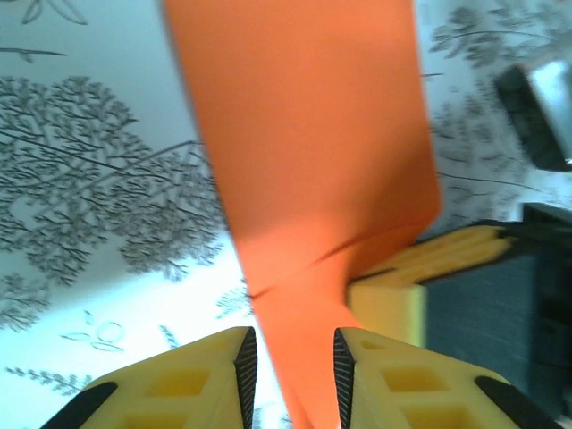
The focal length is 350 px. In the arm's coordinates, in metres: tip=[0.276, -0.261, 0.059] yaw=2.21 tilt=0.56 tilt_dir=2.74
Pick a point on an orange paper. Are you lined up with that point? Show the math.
Orange paper: at (305, 87)
Where the gripper would land: (240, 288)
Error right in the picture ≈ 0.027 m
Error up in the picture ≈ 0.073 m
Picture right, in the arm's axes = (cos(yaw), sin(yaw)) = (cos(2.21), sin(2.21)) = (-0.597, 0.803)
Picture up, in the arm's axes = (-sin(yaw), cos(yaw)) = (-0.803, -0.597)
Move = error right × picture right + error up × picture up = 0.027 × (-0.597, 0.803) + 0.073 × (-0.803, -0.597) = (-0.075, -0.022) m
Goal = tip + move = (0.276, -0.261) + (-0.075, -0.022) = (0.201, -0.283) m
Length of the move = √((-0.075)² + (-0.022)²) = 0.078 m
Lined up (within 0.02 m)? 0.078 ≥ 0.02, so no
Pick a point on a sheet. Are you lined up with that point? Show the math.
Sheet: at (120, 267)
Where the gripper would land: (240, 288)
Error right in the picture ≈ -0.039 m
Error up in the picture ≈ 0.016 m
Picture right, in the arm's axes = (cos(yaw), sin(yaw)) = (cos(2.21), sin(2.21)) = (-0.597, 0.803)
Picture up, in the arm's axes = (-sin(yaw), cos(yaw)) = (-0.803, -0.597)
Move = error right × picture right + error up × picture up = -0.039 × (-0.597, 0.803) + 0.016 × (-0.803, -0.597) = (0.010, -0.041) m
Goal = tip + move = (0.276, -0.261) + (0.010, -0.041) = (0.286, -0.302) m
Length of the move = √(0.010² + (-0.041)²) = 0.042 m
Lined up (within 0.02 m)? 0.042 ≥ 0.02, so no
